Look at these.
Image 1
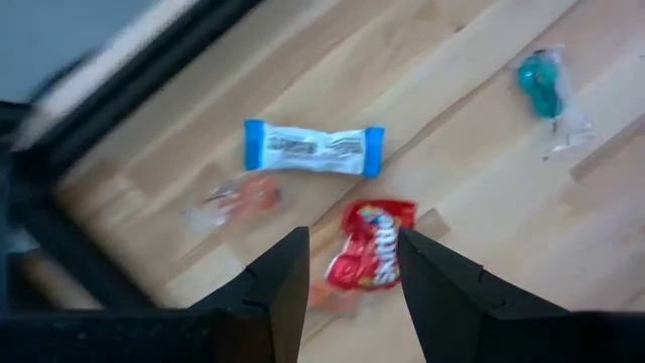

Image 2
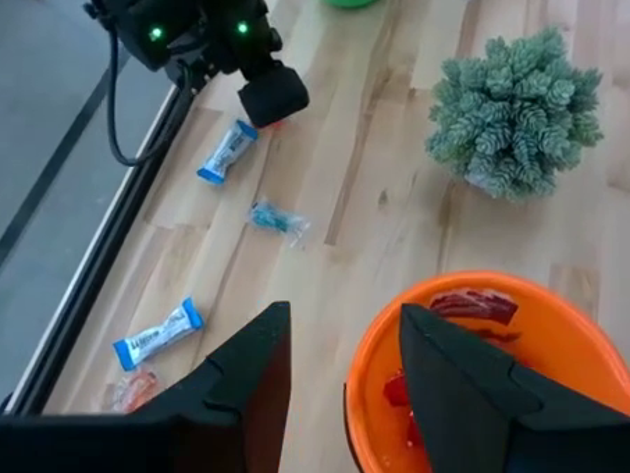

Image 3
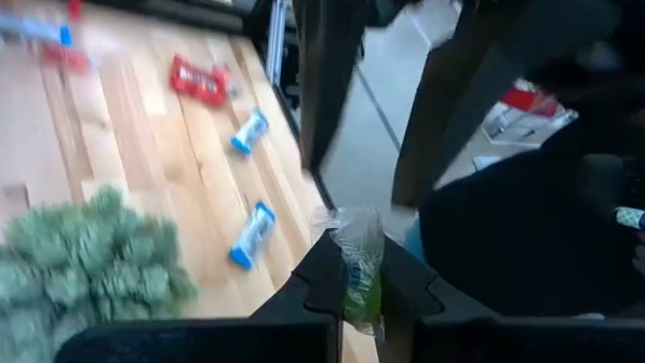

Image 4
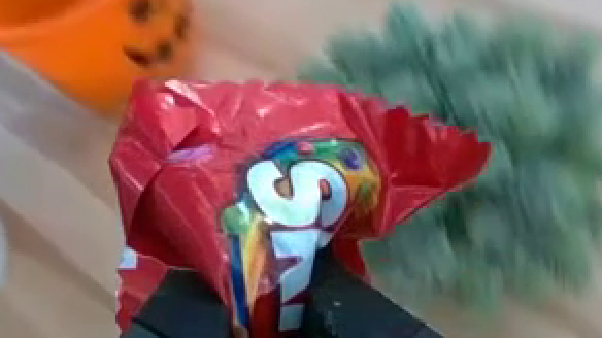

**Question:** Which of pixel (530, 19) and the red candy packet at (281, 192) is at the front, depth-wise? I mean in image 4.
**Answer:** The red candy packet at (281, 192).

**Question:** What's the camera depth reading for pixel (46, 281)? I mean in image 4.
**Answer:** 42.7 cm.

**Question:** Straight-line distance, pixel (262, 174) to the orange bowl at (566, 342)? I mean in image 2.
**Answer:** 35.2 cm.

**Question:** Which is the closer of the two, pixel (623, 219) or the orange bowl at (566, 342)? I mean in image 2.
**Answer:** The orange bowl at (566, 342).

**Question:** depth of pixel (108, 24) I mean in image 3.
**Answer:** 49.1 cm.

